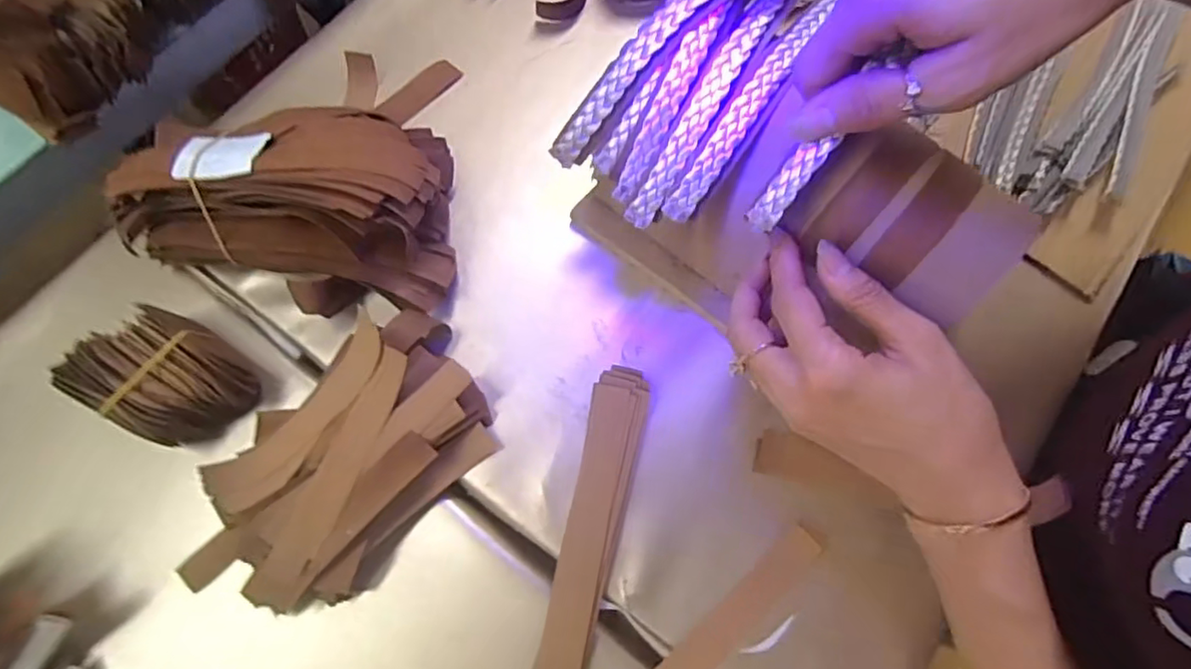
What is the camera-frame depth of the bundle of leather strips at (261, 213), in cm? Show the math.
Edges: (106, 186), (454, 250)
Real span across the line of sight ≈ 20.2 cm
Span in the image = √((454 − 106)² + (250 − 186)²) = 354 px
Focal length ≈ 610 px
Depth = focal length × real span ÷ span in the image = 610 × 20.2 ÷ 354 = 34.8 cm
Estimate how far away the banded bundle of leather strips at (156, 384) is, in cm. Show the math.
Edges: (90, 334), (236, 420)
Real span across the line of sight ≈ 9.0 cm
Span in the image = √((236 − 90)² + (420 − 334)²) = 169 px
Depth = focal length × real span ÷ span in the image = 610 × 9.0 ÷ 169 = 32.5 cm
